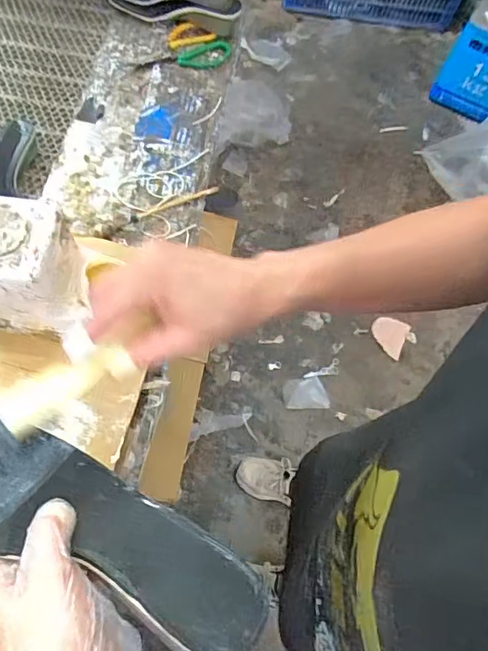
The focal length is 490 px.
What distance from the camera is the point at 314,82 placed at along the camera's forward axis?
1961 millimetres

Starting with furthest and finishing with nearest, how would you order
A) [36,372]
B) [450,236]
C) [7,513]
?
[36,372] → [450,236] → [7,513]

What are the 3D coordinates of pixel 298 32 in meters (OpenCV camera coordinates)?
(0.208, -1.208, 2.122)

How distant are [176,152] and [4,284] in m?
0.424

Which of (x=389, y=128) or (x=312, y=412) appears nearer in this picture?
(x=312, y=412)

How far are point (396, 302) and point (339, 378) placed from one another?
1129 millimetres

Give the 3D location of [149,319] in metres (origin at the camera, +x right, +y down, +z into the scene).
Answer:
(-0.059, -0.003, 0.293)

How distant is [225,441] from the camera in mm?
1337

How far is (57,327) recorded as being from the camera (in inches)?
21.34

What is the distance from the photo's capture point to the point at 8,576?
24.2 cm

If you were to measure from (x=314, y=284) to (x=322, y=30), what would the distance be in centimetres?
215.9

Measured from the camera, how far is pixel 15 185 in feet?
2.426

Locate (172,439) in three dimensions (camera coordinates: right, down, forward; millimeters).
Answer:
(-201, 314, 1300)

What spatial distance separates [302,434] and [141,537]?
1.153 metres

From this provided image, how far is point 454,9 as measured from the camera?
2.022 meters

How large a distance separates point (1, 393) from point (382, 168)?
168.0cm

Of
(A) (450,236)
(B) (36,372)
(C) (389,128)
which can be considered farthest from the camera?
(C) (389,128)

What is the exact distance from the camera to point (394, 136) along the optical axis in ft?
6.349

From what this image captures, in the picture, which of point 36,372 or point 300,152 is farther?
point 300,152

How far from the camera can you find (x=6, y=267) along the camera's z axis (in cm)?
46.3

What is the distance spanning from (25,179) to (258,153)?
114.4 centimetres

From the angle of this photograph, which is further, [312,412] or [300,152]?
[300,152]

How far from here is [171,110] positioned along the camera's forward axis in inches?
32.82
